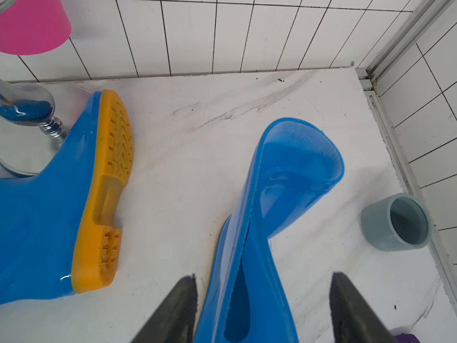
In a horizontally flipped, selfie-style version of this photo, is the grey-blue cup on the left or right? left
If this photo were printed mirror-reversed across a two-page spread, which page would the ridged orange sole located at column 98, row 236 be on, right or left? right
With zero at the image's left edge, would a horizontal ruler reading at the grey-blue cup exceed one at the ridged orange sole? yes
